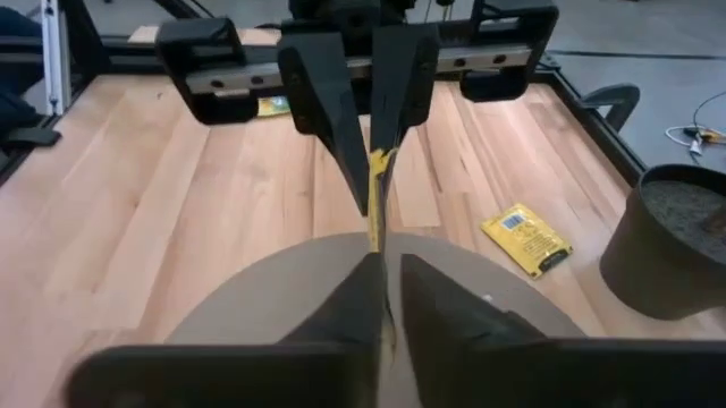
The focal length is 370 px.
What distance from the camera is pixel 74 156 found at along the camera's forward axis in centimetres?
43.3

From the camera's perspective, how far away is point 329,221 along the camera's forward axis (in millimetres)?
386

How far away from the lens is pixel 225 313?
0.309 m

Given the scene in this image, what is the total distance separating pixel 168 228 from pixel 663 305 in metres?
0.460

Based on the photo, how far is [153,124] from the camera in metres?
0.485

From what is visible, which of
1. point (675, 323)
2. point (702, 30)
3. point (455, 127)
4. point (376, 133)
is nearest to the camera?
point (376, 133)

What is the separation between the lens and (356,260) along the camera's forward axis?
0.354m

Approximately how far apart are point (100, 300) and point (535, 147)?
20.48 inches

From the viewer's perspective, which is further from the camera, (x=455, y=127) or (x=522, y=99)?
(x=522, y=99)

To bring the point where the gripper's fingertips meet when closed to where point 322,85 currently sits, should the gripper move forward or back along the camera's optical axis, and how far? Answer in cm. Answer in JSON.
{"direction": "forward", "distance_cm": 4.9}

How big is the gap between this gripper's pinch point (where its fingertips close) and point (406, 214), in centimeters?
29.3

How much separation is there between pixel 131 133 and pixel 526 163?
1.674 feet

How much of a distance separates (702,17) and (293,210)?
477.6cm

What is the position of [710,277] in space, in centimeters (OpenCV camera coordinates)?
(25.3, 5.1, 26.4)

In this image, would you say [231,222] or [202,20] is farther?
[231,222]

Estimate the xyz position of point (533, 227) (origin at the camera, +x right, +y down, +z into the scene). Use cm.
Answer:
(18.3, 2.2, 38.8)

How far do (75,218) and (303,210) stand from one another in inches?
9.04

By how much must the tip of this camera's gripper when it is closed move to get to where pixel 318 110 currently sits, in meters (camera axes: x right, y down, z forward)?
(-0.031, -0.065, 0.070)

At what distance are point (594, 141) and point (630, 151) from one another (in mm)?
51

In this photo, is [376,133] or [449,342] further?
[376,133]

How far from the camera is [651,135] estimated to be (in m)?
2.084

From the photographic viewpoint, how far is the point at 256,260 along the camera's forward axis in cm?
34.8

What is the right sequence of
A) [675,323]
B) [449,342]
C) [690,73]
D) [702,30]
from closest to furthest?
[449,342] < [675,323] < [690,73] < [702,30]

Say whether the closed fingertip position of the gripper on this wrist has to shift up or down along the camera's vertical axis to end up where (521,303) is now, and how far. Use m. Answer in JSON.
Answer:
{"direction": "down", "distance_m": 0.070}

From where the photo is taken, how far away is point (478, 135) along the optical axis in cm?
50.9

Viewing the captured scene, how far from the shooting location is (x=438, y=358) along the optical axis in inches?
2.96

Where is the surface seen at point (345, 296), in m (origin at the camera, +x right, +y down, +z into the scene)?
(-0.003, 0.018, 0.075)
